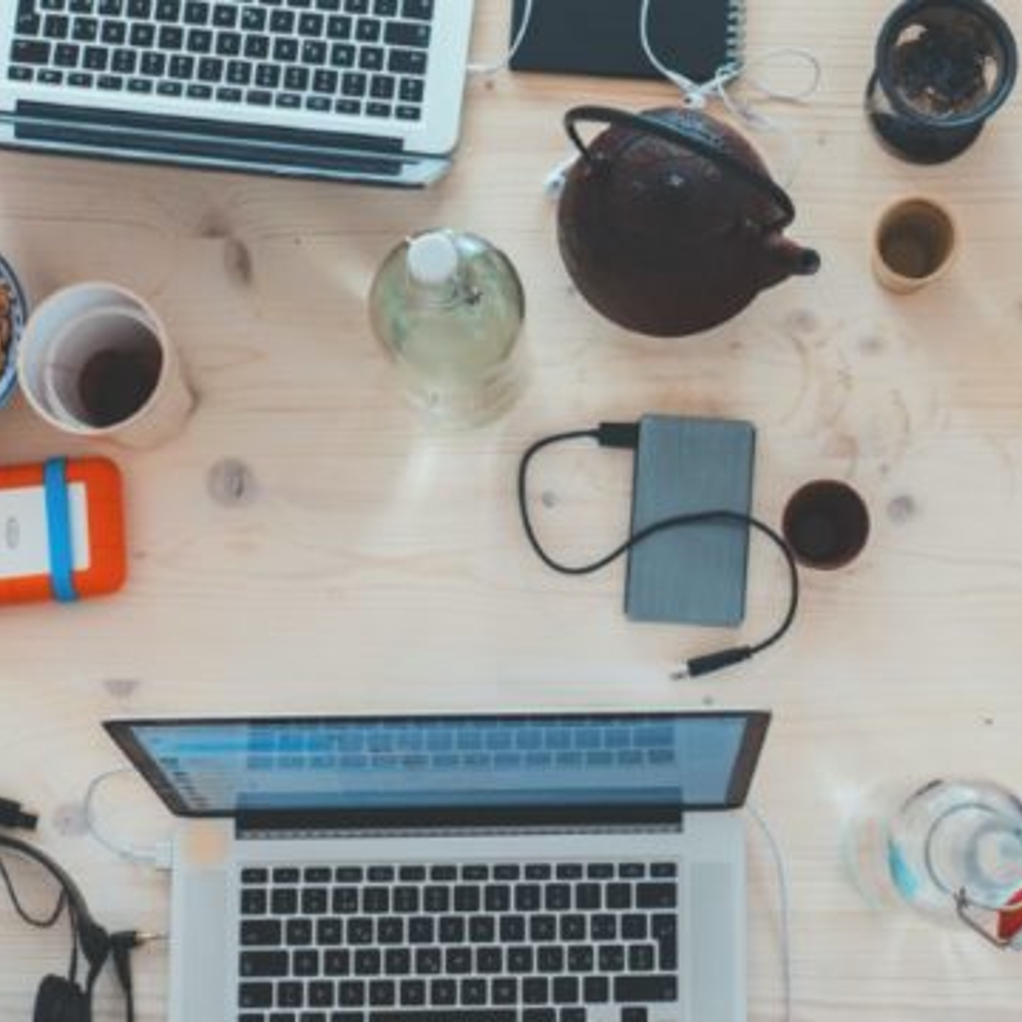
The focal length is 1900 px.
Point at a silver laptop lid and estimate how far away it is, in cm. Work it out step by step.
Position in the image: (447, 765)
Edges: (134, 765), (753, 765)
Size in the image = 753 - 134 = 619 px
Actual size: about 34.3 cm
Distance from the camera = focal length * actual size / size in the image = 1900 * 34.3 / 619 = 105.3 cm
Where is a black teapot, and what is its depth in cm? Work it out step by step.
Position in the image: (674, 220)
Edges: (569, 137), (776, 285)
Size in the image = sqrt((776 - 569)^2 + (285 - 137)^2) = 254 px
Actual size: about 14.0 cm
Distance from the camera = focal length * actual size / size in the image = 1900 * 14.0 / 254 = 104.7 cm
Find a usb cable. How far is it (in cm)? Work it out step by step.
Position in the image: (643, 535)
Edges: (526, 449), (787, 631)
Size in the image = sqrt((787 - 526)^2 + (631 - 449)^2) = 318 px
Actual size: about 19.7 cm
Distance from the camera = focal length * actual size / size in the image = 1900 * 19.7 / 318 = 117.7 cm
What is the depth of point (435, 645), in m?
1.17
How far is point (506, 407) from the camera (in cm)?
118.9
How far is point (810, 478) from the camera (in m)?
1.19
